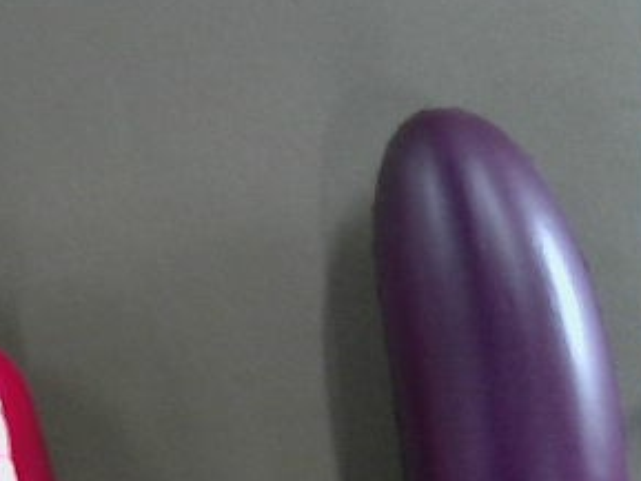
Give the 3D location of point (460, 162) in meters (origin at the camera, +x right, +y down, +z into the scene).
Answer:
(0.027, -0.015, 0.199)

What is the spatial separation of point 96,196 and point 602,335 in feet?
0.358

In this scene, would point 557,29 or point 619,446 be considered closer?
point 619,446

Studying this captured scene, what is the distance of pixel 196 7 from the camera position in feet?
0.755

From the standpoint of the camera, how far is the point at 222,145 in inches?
8.91

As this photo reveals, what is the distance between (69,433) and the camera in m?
0.217

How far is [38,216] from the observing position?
0.222 metres

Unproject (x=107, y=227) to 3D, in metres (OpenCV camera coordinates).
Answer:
(-0.046, -0.003, 0.223)

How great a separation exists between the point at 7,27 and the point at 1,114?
0.062 ft

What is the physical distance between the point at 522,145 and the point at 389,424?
0.068m

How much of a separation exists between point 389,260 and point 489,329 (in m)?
0.025

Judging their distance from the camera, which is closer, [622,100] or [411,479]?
[411,479]

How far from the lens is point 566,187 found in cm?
22.9

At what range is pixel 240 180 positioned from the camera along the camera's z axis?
22.6 cm

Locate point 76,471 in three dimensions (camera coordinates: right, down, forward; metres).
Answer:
(-0.052, 0.049, 0.216)

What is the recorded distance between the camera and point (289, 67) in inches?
9.03

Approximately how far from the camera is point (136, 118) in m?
0.226

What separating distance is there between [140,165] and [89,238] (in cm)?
1.9

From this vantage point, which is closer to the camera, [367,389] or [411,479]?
[411,479]

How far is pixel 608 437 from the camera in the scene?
0.626 ft

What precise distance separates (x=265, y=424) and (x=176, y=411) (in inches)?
0.76
